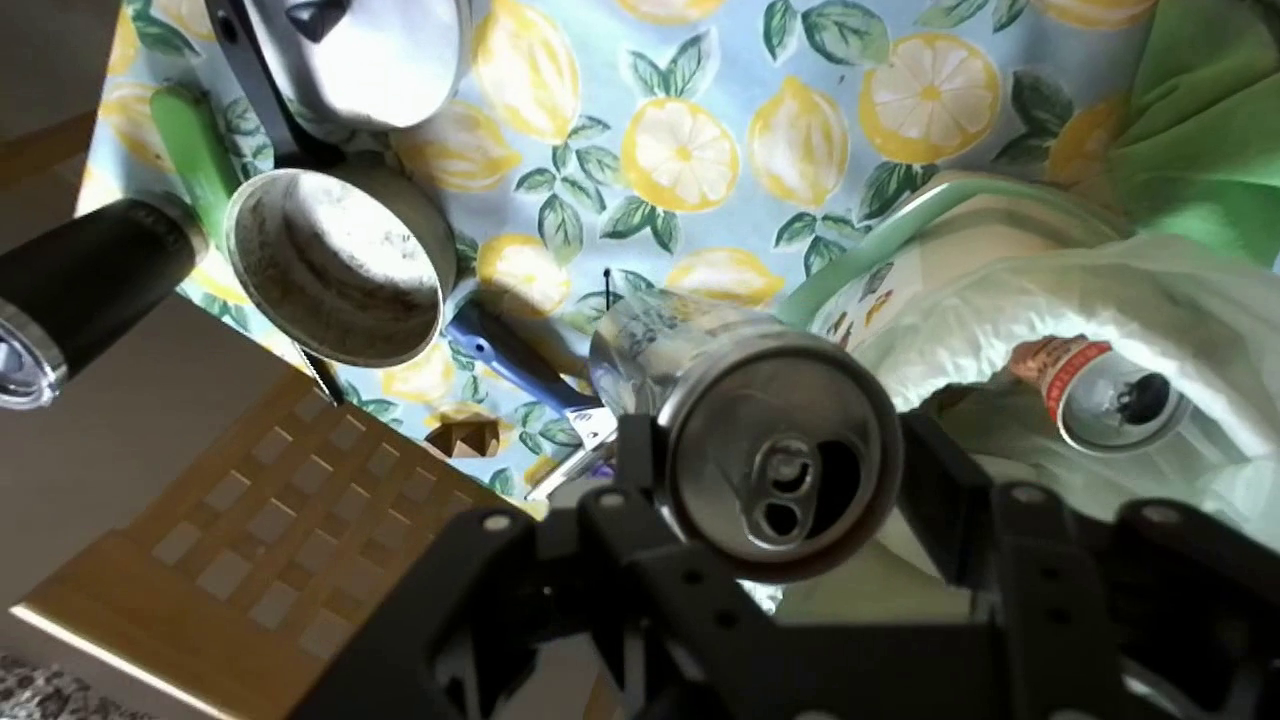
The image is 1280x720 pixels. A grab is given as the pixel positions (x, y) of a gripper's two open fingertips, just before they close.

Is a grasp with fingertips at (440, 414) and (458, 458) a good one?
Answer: Yes

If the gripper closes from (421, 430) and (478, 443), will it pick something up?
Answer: No

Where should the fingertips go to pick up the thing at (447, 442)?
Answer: [[415, 432], [501, 437]]

